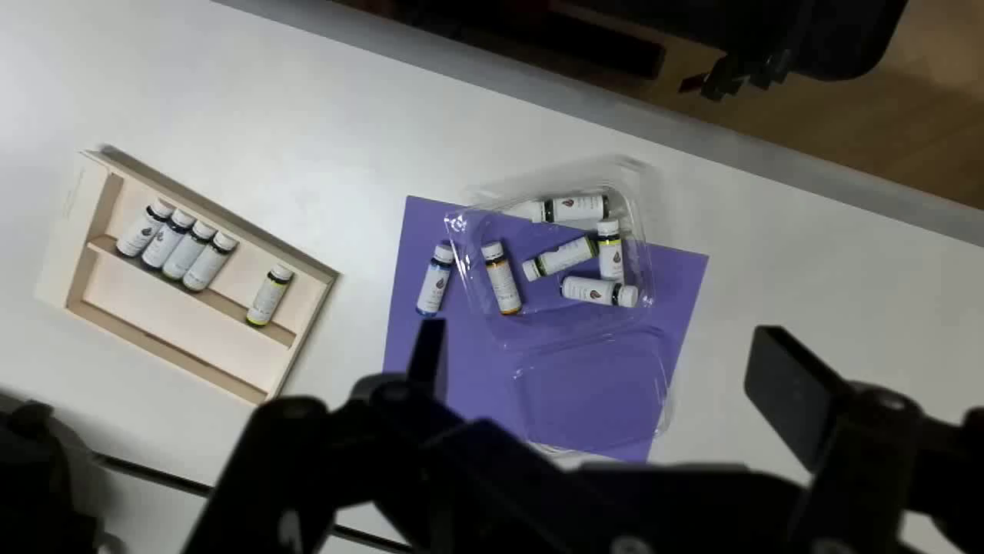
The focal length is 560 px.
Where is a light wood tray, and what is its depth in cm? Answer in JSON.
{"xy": [186, 325], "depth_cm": 65.3}
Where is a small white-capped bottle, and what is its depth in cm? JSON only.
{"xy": [131, 243], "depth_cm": 60.7}
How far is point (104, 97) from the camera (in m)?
0.59
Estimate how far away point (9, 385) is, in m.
0.69
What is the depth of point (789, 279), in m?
0.60
